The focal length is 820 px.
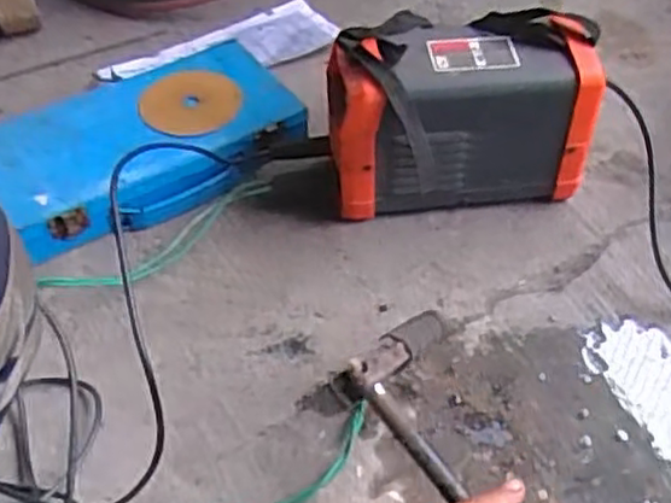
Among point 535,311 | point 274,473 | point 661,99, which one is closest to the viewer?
point 274,473

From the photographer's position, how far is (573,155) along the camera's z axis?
784mm

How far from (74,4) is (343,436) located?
0.651 metres

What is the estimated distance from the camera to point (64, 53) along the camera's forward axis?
982mm

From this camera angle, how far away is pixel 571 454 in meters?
0.656

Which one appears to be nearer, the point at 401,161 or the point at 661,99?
the point at 401,161

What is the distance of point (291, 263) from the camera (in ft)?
2.603

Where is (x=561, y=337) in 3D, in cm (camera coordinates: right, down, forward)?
(20.6, 7.9, 73.5)

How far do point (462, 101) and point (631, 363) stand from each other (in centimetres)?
27.6

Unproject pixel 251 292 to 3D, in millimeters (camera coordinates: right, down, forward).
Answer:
(-74, 37, 766)

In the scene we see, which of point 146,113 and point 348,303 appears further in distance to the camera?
point 146,113

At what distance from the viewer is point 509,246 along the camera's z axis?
799 mm

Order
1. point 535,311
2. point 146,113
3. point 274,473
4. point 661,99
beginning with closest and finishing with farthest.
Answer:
point 274,473 < point 535,311 < point 146,113 < point 661,99

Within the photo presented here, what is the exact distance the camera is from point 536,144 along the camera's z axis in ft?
2.515

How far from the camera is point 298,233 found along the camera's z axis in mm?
814

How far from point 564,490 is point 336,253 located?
0.999 feet

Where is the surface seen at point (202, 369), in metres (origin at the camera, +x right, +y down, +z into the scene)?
(-0.109, 0.098, 0.714)

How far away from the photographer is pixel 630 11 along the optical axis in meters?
1.075

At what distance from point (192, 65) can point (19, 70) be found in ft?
0.706

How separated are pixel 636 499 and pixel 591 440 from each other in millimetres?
57

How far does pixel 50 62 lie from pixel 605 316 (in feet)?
2.218

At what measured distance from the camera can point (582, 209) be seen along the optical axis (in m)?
0.825
